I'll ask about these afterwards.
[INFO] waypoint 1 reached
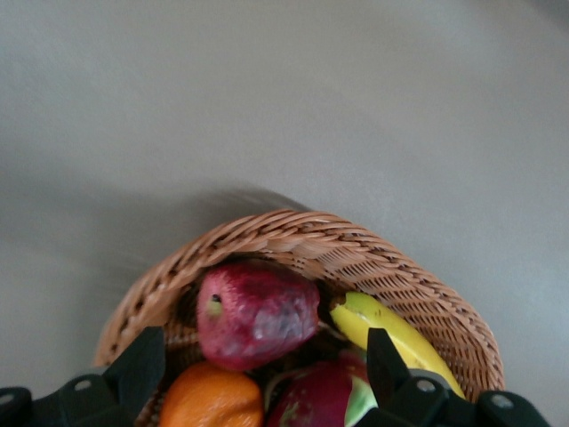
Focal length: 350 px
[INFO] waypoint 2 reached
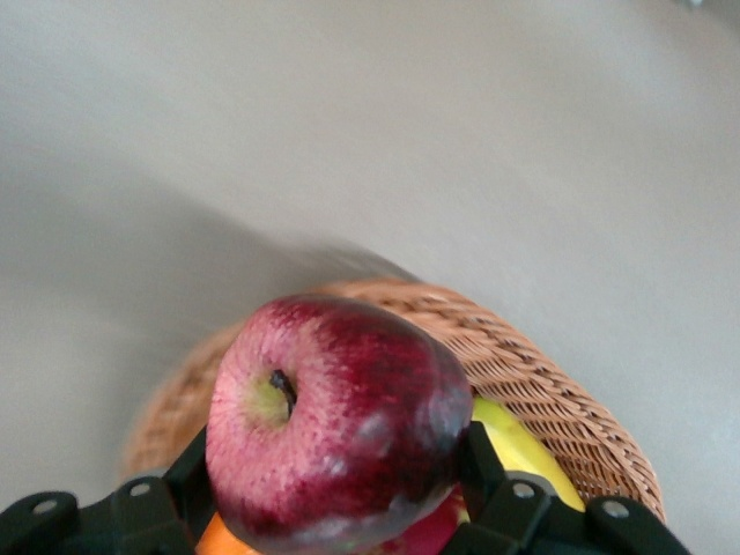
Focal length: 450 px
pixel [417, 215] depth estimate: 27.6 cm
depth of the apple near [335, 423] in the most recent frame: 10.5 cm
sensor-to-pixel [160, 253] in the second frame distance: 24.7 cm
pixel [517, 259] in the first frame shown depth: 36.6 cm
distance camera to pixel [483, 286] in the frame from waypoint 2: 29.5 cm
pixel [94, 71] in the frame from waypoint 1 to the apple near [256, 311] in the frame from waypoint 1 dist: 18.8 cm
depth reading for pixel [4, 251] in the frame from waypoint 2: 23.0 cm
